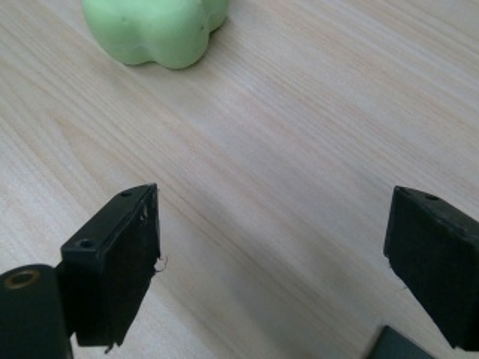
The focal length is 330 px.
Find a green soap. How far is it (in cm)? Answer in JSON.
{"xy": [144, 30], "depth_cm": 13.0}
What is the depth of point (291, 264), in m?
0.13
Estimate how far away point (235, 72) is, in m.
0.16
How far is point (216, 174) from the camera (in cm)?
14.1
